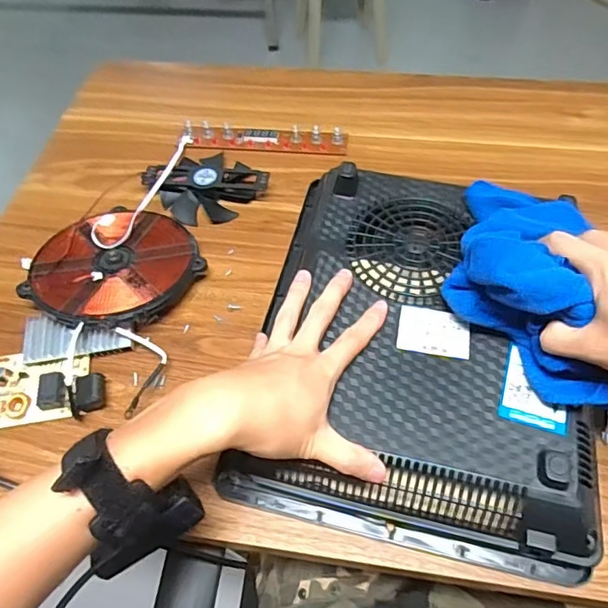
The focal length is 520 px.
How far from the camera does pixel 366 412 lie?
38.2 centimetres

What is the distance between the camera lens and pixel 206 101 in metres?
0.678

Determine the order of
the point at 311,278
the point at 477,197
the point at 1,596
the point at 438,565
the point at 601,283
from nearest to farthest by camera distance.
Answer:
the point at 1,596 → the point at 601,283 → the point at 438,565 → the point at 311,278 → the point at 477,197

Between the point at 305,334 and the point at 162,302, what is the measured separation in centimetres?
15.7

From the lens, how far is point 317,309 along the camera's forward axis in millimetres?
410

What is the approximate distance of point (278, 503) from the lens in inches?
15.96

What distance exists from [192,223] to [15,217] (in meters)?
0.201

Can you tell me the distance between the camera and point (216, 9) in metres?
2.250

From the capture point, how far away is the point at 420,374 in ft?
1.305

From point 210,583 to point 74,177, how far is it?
46.3 cm

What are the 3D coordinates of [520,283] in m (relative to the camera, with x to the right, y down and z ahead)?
(0.145, -0.013, 0.348)

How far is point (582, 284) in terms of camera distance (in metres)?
0.340

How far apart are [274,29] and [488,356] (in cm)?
200.3

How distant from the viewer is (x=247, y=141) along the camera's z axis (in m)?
0.629

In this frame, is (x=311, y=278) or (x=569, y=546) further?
(x=311, y=278)

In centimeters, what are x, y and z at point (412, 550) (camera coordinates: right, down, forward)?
(7.9, 18.1, 38.0)

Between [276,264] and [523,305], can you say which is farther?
[276,264]

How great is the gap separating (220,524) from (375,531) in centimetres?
11.9

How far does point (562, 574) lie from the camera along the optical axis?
1.192ft

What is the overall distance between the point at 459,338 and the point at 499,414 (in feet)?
0.220

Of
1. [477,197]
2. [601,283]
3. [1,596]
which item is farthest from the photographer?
[477,197]

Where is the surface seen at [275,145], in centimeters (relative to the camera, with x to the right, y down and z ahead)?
(-3.4, -19.2, 62.9)

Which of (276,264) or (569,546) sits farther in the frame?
(276,264)
